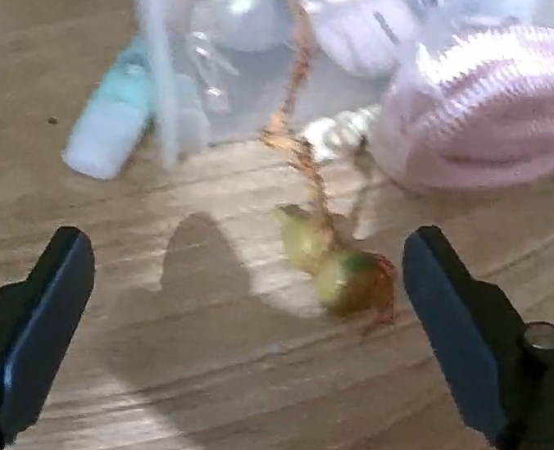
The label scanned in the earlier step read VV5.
Less than 0.27 m from the camera: is that where point x=250, y=73 is?
yes
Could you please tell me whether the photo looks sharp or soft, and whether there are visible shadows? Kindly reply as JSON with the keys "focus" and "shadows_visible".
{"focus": "soft", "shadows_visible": true}
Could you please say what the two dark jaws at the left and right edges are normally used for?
They are normally used for gripping and holding objects.
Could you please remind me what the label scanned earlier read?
The label scanned earlier read VV5.
What depth would a depth sensor at the camera report for point x=160, y=384 (metres)? Just the number.
0.139
How far back from the lens is the light blue bottle at x=117, y=113 (metres)? Just the number.
0.177
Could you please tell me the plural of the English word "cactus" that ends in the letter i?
Cacti
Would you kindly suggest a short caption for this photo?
Green bead-like pieces on a brown cord
